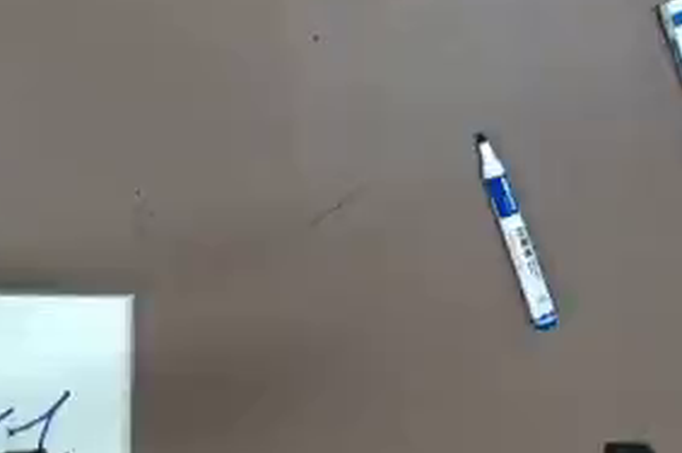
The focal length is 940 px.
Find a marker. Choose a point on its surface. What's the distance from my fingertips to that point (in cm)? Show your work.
Where the fingertips would meet: at (337, 451), depth ≈ 15.6 cm
Marker: at (495, 179), depth ≈ 61.7 cm
Forward = object depth − fingertip depth = 61.7 − 15.6 = 46.1 cm
Right of the fingertips ≈ 7.9 cm
Down from the fingertips ≈ -1.8 cm
Straight-line distance = √(forward² + right² + down²) = √(46.1² + 7.9² + (-1.8)²) = 46.8 cm
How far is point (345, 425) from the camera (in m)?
0.62
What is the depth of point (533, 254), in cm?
62.2
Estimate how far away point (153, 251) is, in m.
0.62
